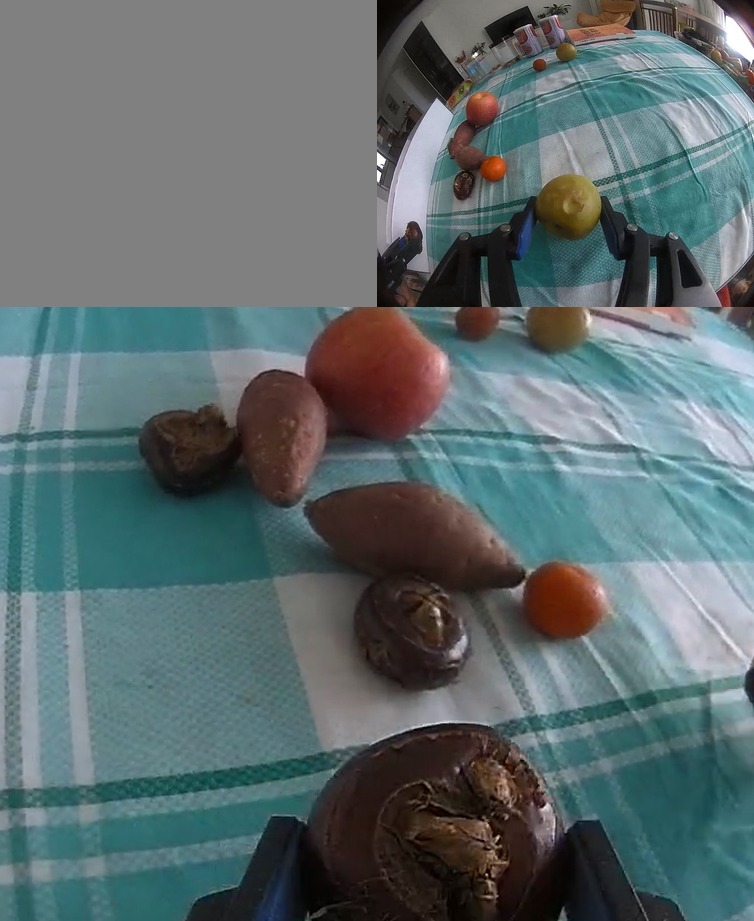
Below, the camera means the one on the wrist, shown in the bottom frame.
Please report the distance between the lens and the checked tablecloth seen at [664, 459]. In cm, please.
The depth is 41.6 cm.
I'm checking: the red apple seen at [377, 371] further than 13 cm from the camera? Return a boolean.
true
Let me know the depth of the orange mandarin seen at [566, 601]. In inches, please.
Approximately 10.4 in.
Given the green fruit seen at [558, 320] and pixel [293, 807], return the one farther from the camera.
The green fruit seen at [558, 320] is the farther one.
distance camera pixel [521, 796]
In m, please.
Close to 0.111 m.
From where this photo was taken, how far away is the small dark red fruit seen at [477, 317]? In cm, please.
Looks like 43.8 cm.
